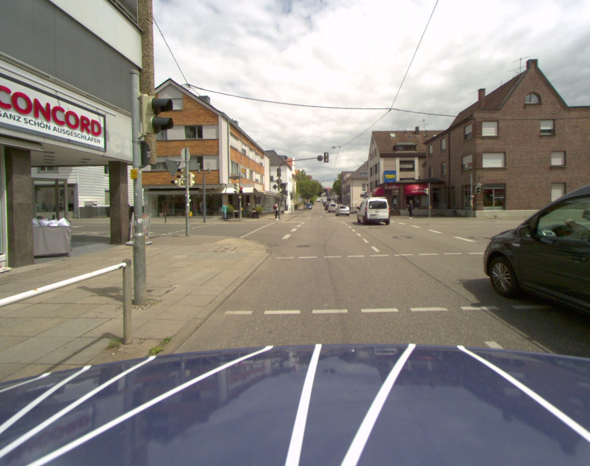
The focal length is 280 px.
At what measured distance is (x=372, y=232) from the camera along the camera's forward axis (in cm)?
1447

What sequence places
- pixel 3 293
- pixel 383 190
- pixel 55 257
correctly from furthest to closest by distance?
pixel 383 190
pixel 55 257
pixel 3 293

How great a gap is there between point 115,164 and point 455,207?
30.9 m

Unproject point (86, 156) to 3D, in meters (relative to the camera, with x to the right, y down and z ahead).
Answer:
(-5.74, -2.17, 8.12)

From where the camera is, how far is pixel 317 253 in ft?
31.3

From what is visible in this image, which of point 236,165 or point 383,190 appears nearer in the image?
point 236,165

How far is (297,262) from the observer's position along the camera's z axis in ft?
26.9

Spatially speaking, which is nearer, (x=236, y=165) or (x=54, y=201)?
(x=54, y=201)

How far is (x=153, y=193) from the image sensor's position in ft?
89.3

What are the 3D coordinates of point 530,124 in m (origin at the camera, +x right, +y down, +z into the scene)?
(21.74, -9.91, 22.70)

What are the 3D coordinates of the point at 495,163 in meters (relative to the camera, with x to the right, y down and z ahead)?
(18.70, -6.35, 23.60)

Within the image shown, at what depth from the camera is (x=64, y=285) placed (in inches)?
242

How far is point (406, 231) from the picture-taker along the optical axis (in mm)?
14432

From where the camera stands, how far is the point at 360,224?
20500 millimetres

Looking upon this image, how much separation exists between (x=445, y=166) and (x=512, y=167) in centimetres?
823

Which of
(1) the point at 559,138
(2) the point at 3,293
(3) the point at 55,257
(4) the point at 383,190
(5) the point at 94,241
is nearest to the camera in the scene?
(2) the point at 3,293

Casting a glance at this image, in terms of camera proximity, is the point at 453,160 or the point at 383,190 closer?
the point at 453,160

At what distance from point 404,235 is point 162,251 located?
33.2ft

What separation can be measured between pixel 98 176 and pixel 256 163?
17.4 meters

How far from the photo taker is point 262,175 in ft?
140

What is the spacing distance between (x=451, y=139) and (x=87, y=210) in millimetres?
36897

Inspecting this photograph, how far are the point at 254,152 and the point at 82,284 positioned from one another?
109 feet

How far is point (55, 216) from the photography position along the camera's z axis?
10.2 m
